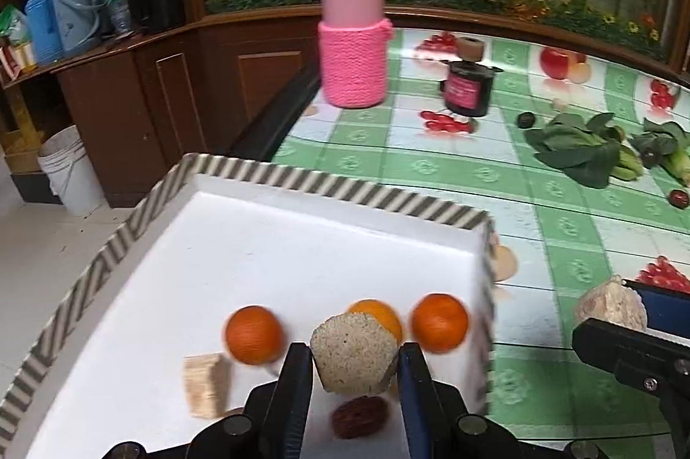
Prompt: Planning a pinch grasp on the tan grainy puck seen at x=352, y=347: how wide is it, in centimetres? Answer in JSON.
Response: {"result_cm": 2.6}

Prompt: Which one is closer up, the pink knitted holder seen at x=352, y=52 or the white tray seen at x=227, y=234? Answer in JSON.
Response: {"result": "white tray"}

Prompt: Could you tell me how far apart the white tray seen at x=227, y=234 and the tan grainy puck seen at x=352, y=347 really are, in centimetres? Answer in JSON.
Response: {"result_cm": 16.9}

